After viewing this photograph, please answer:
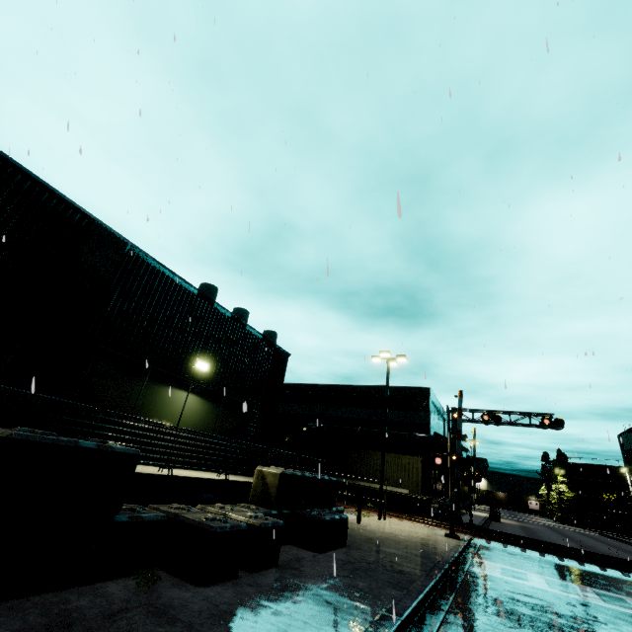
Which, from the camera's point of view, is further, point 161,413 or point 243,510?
point 161,413

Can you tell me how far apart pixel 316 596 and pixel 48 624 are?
3947 millimetres

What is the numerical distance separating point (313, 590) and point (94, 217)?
30.0 feet

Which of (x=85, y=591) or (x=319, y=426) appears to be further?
(x=319, y=426)

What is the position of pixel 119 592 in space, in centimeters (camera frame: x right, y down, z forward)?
(-283, 398, 455)

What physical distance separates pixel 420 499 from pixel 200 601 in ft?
74.7

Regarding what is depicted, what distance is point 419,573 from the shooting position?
328 inches

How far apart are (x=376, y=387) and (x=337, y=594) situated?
2830cm

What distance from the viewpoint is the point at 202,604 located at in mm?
4602

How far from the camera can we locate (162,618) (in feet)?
13.3

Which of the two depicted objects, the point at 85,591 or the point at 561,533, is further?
the point at 561,533

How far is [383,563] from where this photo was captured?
8.70 metres

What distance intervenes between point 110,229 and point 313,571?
922cm

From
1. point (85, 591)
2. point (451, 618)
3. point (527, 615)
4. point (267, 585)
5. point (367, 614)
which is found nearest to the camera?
point (85, 591)

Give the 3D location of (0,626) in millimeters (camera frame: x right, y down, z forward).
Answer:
(-3358, 3305, 3363)

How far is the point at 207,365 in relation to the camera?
10148 mm

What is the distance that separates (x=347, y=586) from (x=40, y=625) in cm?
513

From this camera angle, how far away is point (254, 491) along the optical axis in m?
9.11

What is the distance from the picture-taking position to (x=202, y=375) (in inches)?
400

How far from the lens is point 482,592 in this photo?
28.0 ft

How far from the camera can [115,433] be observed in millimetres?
7684

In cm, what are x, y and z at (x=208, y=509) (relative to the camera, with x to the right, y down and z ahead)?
(-248, 447, 732)

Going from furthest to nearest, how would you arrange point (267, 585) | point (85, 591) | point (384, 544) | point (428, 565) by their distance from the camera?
point (384, 544), point (428, 565), point (267, 585), point (85, 591)
